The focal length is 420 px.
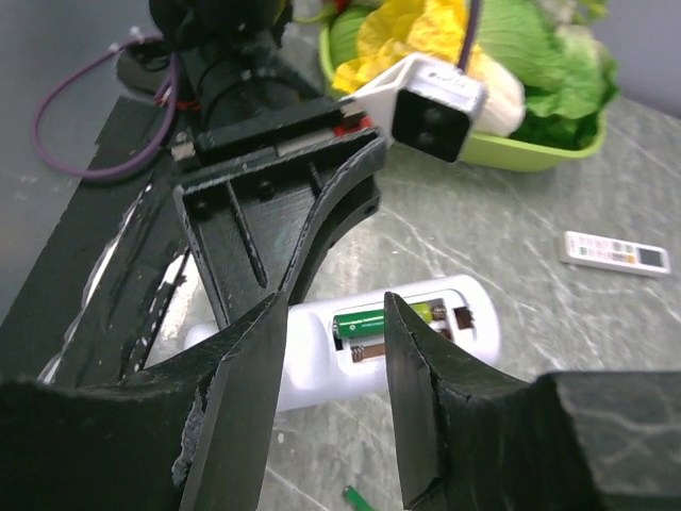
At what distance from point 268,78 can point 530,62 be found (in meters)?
0.350

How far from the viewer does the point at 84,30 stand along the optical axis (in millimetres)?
465

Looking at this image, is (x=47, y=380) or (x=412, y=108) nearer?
(x=412, y=108)

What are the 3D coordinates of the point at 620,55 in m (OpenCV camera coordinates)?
(0.427, -0.309, 0.649)

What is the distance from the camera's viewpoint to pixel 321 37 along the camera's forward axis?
0.445 metres

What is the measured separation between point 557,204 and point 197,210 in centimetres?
50.1

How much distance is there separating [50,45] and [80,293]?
11.22 inches

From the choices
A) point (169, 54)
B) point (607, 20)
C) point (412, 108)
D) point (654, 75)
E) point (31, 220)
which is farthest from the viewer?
point (654, 75)

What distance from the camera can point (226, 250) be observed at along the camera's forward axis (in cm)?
18.5

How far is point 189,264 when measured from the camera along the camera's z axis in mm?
409

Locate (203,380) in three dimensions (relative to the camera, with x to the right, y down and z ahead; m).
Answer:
(-0.026, 0.023, 0.075)

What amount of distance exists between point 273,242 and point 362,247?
27.6 centimetres

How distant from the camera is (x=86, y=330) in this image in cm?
36.5

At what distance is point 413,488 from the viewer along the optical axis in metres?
0.083

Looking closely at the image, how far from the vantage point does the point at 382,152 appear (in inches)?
7.96

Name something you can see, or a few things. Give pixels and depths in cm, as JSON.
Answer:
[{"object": "remote", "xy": [309, 362], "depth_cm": 17.7}]

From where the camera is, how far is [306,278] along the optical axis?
0.212m

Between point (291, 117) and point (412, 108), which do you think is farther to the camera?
point (412, 108)
